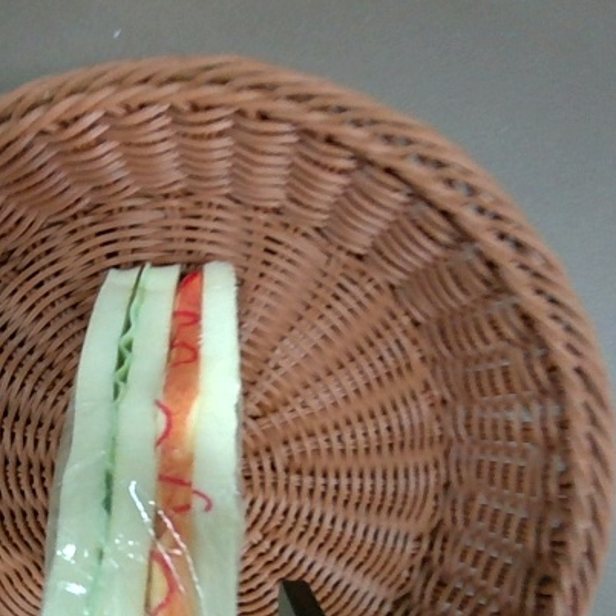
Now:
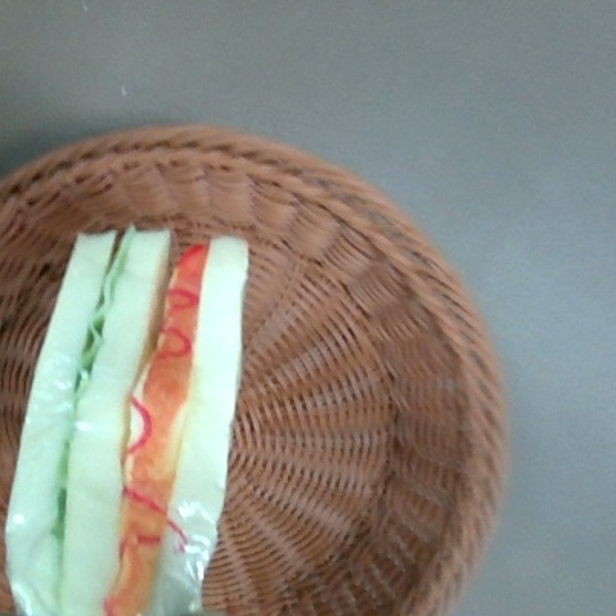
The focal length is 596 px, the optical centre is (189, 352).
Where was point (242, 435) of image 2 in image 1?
[260, 475]
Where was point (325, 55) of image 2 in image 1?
out of view
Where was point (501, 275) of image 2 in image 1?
[573, 276]
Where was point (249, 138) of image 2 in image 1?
[294, 76]
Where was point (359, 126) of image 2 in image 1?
[410, 88]
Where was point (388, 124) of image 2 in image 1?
[445, 87]
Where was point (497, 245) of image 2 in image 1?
[569, 241]
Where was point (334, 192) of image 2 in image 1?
[405, 151]
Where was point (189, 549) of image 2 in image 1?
moved
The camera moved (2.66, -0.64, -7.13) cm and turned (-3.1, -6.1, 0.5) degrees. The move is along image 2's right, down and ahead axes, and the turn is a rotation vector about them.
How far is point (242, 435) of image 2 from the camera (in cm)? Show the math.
Match in image 1: (260, 475)
Lens distortion: small
Corrected for the turn = (260, 475) rotated by (3.1, 6.1, -0.5) degrees = (325, 443)
Shift in x = 325 - 242 = 83 px
Pixels from centre = 325 - 189 = 136 px
Depth = (focal length * move right - pixels from centre * move ahead) / shift = (596 * 2.66 - 136 * (-7.13)) / 83 = (1585.36 - (-969.68)) / 83 = 2555.04 / 83 = 30.8 cm
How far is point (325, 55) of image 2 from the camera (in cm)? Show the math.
Match in image 1: out of view, so can't triangulate
Estimated depth ~ 27.7 cm
